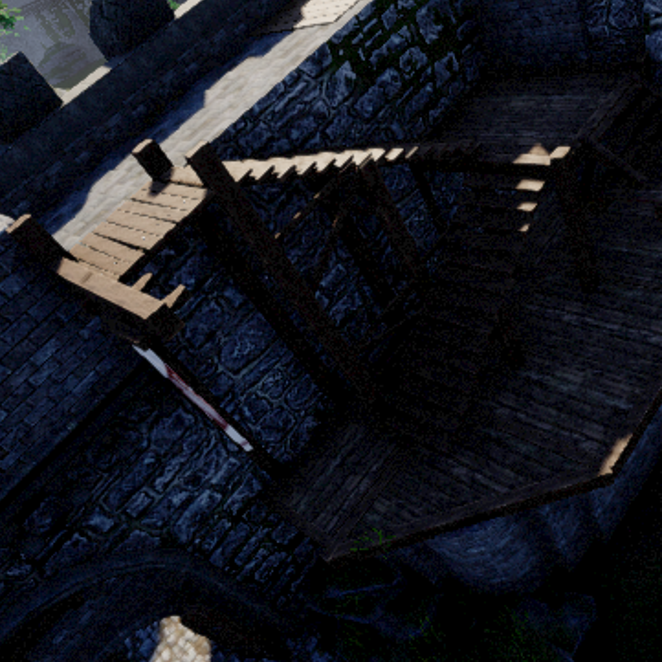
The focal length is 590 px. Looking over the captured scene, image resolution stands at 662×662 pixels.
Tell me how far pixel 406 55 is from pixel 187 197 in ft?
20.8

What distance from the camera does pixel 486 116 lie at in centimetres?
1275

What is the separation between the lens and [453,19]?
13044mm

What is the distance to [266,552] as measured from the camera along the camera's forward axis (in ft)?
43.1

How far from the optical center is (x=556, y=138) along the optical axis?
10936 millimetres

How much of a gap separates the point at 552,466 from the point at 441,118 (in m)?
8.10

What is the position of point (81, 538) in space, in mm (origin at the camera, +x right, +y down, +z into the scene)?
(-4221, 3637, 10421)

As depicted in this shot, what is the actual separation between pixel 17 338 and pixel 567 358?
933 cm

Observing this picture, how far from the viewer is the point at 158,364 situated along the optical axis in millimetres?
7400

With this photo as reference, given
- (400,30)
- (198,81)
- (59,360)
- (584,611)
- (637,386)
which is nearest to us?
(59,360)

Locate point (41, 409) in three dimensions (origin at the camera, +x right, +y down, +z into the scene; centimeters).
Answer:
(-415, 122, 913)

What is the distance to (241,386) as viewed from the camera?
11.7 metres

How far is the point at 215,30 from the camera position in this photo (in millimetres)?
13675

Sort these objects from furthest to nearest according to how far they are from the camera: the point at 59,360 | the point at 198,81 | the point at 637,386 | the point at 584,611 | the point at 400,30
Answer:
the point at 198,81
the point at 400,30
the point at 584,611
the point at 637,386
the point at 59,360

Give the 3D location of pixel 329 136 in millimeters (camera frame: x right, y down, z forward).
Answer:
(67, -3616, 11743)

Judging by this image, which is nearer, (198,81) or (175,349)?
(175,349)

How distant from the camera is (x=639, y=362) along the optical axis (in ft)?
33.9

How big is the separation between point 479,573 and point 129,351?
768cm

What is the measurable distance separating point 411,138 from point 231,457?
25.2 feet

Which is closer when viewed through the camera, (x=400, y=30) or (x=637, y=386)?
(x=637, y=386)

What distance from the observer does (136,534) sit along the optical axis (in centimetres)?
1104

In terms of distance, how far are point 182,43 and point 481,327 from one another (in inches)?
337
